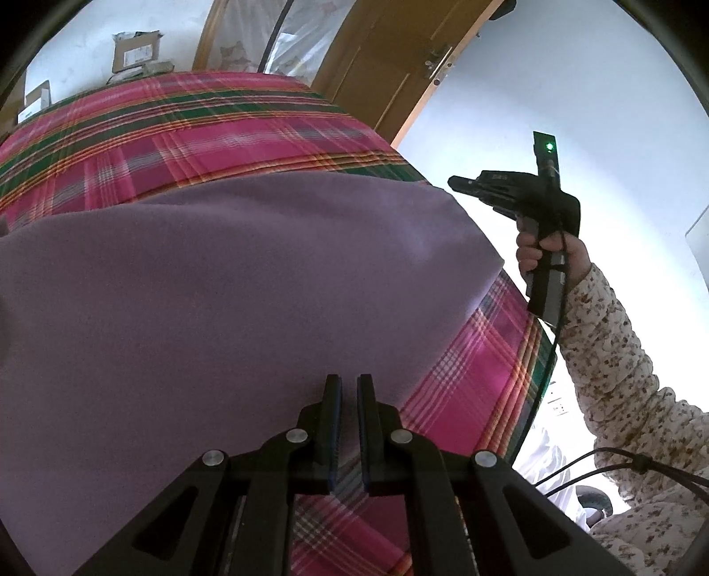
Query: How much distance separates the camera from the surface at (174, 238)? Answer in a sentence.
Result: The z-distance from the camera to the surface at (174, 238) is 5.1 inches.
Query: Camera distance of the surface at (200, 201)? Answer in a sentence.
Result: The camera is separated from the surface at (200, 201) by 6.0 inches.
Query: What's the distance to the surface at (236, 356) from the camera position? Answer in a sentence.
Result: The photo places the surface at (236, 356) at a depth of 4.7 inches.
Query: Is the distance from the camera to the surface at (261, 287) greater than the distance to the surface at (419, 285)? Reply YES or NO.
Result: NO
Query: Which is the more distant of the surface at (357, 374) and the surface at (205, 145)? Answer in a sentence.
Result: Comparing the surface at (205, 145) and the surface at (357, 374), the more distant object is the surface at (205, 145).
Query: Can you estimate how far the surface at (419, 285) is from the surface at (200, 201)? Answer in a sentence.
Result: The direct distance between the surface at (200, 201) and the surface at (419, 285) works out to 6.7 inches.
